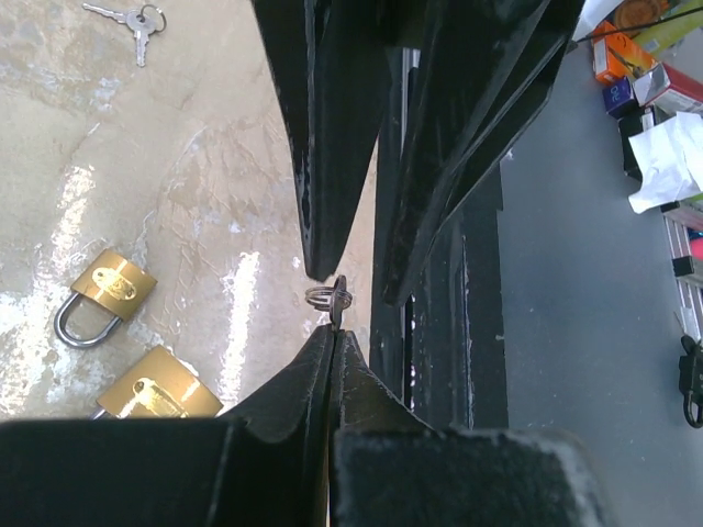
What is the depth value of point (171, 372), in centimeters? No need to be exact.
26 centimeters.
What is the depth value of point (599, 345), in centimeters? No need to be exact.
51 centimeters.
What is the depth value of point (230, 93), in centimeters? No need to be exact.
35 centimeters.
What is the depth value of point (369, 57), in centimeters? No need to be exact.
11 centimeters.
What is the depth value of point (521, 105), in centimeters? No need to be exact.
12 centimeters.
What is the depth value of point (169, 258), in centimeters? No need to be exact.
29 centimeters.
